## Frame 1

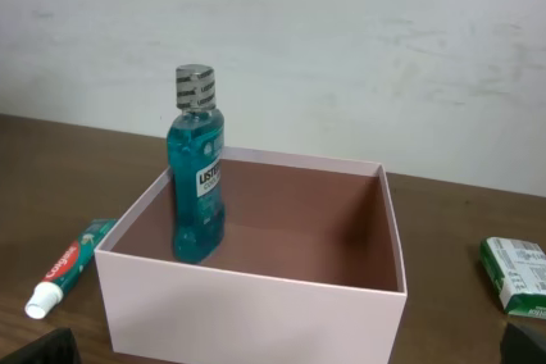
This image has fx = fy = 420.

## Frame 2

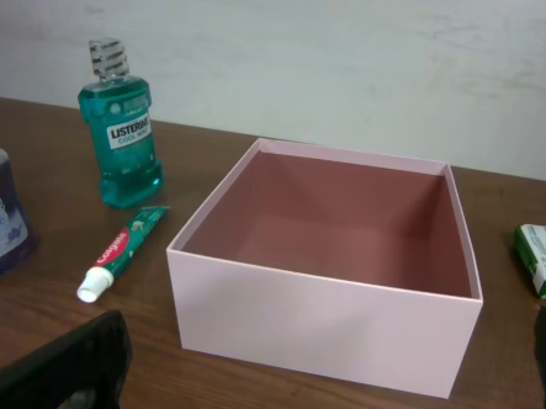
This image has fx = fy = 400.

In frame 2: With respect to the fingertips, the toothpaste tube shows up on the left side of the frame.
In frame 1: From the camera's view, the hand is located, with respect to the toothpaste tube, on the right.
